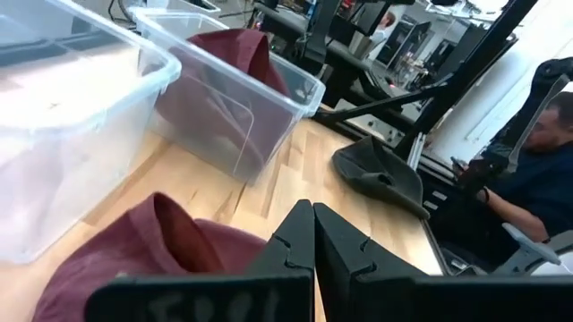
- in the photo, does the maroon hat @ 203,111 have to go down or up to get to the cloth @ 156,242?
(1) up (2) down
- (2)
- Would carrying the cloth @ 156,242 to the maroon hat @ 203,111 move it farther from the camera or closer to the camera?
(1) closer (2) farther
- (2)
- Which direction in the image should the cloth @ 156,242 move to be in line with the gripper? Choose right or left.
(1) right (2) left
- (1)
